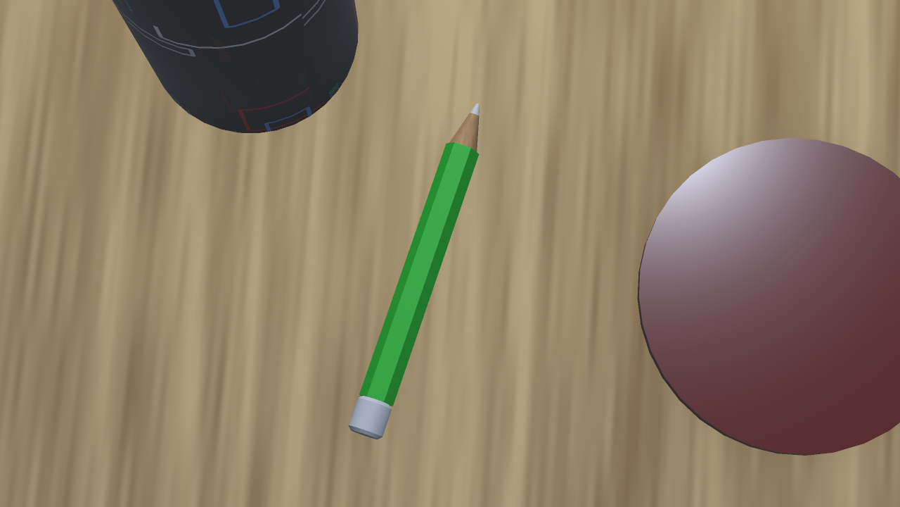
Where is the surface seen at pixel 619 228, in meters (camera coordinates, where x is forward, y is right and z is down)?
(0.464, 0.049, -0.007)

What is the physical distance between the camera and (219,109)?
44.1 cm

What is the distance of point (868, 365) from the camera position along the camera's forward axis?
0.453m

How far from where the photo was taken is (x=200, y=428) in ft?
1.486

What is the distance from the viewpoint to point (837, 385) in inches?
17.78

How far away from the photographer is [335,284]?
461mm

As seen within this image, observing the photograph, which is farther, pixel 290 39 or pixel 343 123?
pixel 343 123

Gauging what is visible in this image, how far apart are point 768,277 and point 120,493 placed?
0.627 feet

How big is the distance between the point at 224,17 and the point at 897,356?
21.3 centimetres

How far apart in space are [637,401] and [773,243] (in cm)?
5.9

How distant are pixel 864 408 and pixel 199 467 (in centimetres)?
18.6

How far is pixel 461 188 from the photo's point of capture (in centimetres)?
45.8

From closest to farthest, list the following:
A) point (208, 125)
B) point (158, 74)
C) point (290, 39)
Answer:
point (290, 39) < point (158, 74) < point (208, 125)

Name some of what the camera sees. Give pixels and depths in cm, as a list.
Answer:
- pencil [417, 281]: 45.1 cm

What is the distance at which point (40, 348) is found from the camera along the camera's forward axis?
45.7 cm

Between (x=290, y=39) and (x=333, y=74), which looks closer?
(x=290, y=39)

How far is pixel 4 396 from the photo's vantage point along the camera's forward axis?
0.454m

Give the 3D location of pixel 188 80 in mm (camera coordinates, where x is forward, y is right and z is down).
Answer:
(419, -68, -45)
